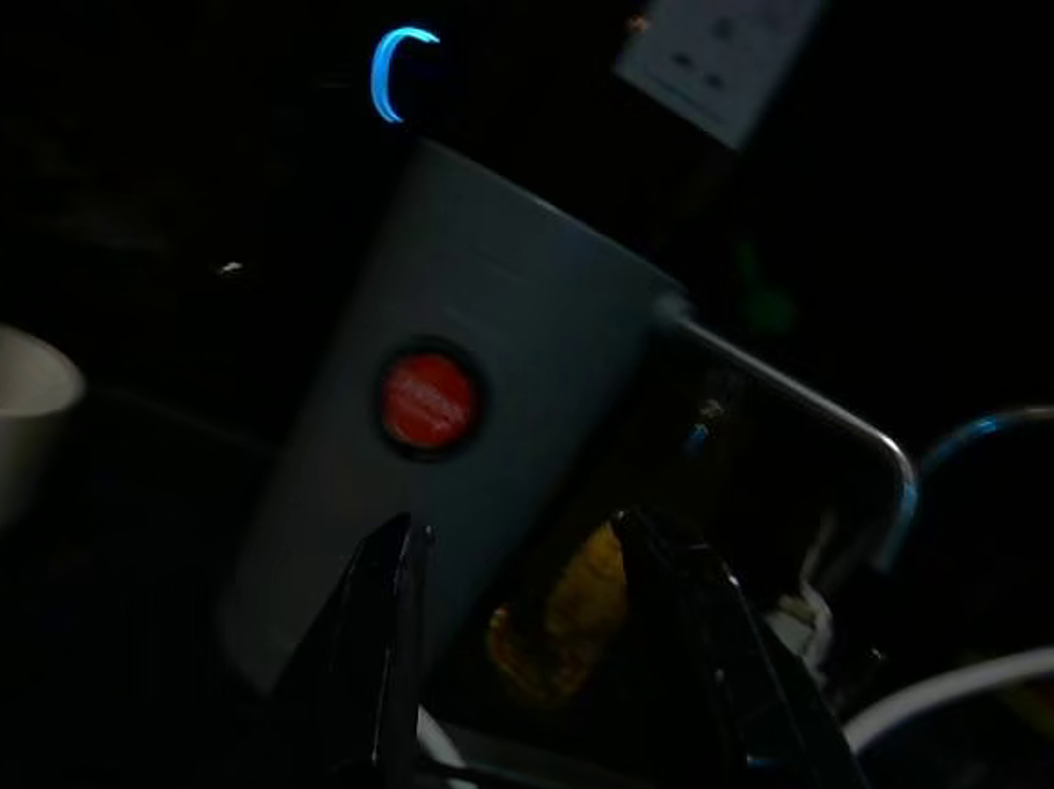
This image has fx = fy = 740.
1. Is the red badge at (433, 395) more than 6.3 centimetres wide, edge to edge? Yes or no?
No
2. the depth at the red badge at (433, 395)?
Roughly 25.7 centimetres
